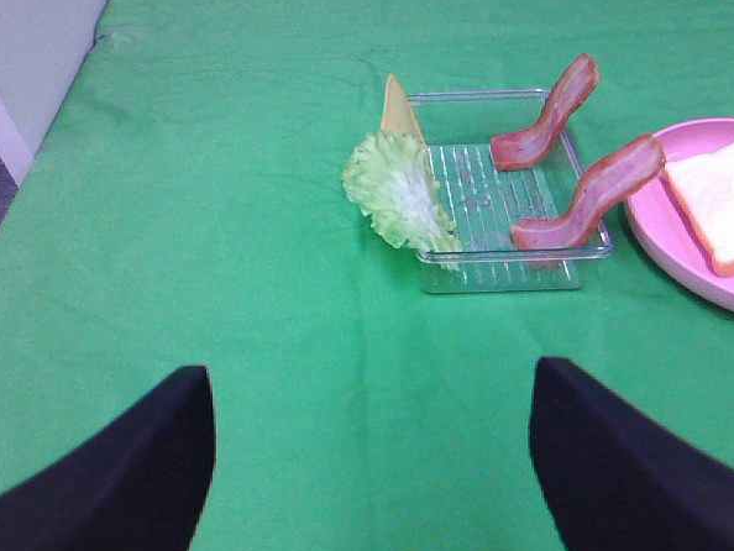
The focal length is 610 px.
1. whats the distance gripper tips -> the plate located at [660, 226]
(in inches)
17.0 in
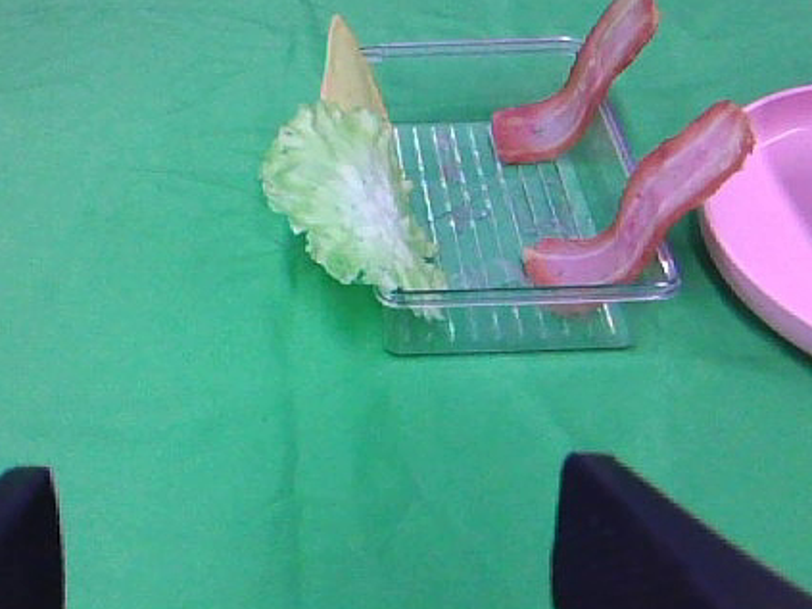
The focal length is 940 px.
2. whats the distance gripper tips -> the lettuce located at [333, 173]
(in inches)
13.0 in
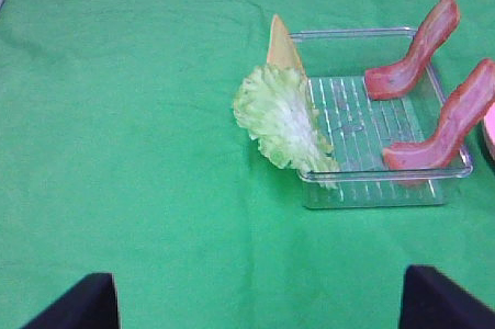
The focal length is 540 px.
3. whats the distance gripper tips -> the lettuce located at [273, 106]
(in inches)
13.0 in
